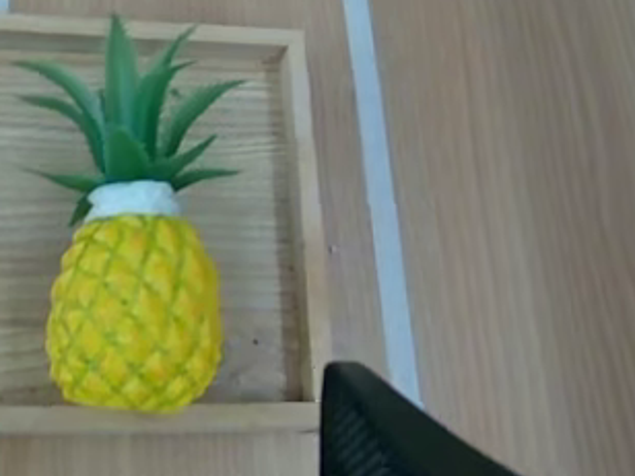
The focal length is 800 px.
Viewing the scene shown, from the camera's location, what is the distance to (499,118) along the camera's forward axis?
37.6 cm

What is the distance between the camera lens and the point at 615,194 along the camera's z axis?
0.382m

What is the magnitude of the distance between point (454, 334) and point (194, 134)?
133mm

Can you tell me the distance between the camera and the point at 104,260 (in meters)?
0.243

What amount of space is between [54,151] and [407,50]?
16.8 cm

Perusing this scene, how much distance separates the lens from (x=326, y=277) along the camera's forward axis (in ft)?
1.005

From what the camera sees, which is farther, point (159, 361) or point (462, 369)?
point (462, 369)

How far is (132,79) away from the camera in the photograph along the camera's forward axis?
0.258 meters

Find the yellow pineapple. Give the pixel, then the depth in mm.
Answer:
[135, 291], 240 mm

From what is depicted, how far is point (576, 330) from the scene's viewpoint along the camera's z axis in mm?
357

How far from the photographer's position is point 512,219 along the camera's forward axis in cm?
36.3

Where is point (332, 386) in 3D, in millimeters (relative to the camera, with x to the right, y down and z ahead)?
(2, 21, 115)

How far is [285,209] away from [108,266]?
98 millimetres

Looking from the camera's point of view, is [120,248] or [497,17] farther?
[497,17]

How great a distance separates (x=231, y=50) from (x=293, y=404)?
0.474 feet

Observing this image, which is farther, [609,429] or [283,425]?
[609,429]

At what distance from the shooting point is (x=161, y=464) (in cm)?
29.2

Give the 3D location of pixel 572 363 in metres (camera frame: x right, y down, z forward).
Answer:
(0.103, 0.051, 0.352)
